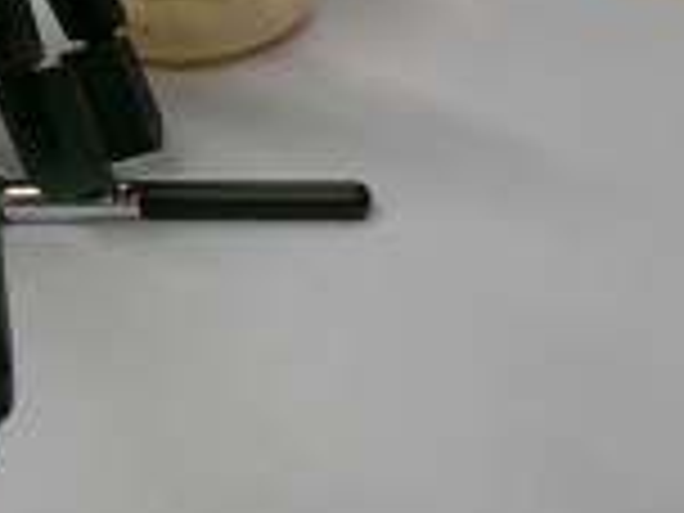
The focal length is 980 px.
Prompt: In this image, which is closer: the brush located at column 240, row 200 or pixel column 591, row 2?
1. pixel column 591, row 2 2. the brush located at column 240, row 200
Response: 2. the brush located at column 240, row 200

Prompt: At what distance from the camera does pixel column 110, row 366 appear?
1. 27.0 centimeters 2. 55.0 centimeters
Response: 1. 27.0 centimeters

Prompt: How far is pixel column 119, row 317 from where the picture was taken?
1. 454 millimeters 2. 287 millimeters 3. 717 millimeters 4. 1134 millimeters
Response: 2. 287 millimeters

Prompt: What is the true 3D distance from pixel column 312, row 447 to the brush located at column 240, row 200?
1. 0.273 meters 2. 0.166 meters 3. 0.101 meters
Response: 3. 0.101 meters

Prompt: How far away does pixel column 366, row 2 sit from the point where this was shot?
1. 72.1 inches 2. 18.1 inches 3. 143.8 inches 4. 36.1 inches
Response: 2. 18.1 inches

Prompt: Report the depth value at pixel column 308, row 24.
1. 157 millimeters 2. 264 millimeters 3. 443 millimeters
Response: 3. 443 millimeters

